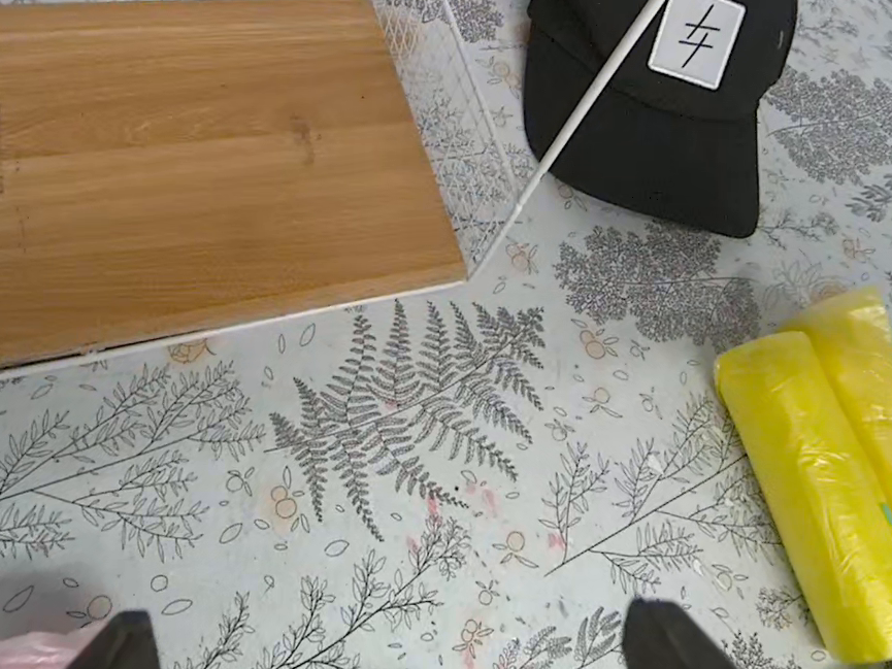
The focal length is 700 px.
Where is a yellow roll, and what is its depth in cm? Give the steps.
Position in the image: (864, 590)
Opposite edges: (776, 523), (875, 479)
Apparent span = √((875 − 776)² + (523 − 479)²) = 108 px
Physical span ≈ 4.8 cm
Depth = focal length × physical span ÷ apparent span = 700 × 4.8 ÷ 108 = 31.1 cm
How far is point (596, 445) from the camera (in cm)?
35.1
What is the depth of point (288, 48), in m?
0.40
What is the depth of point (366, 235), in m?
0.36
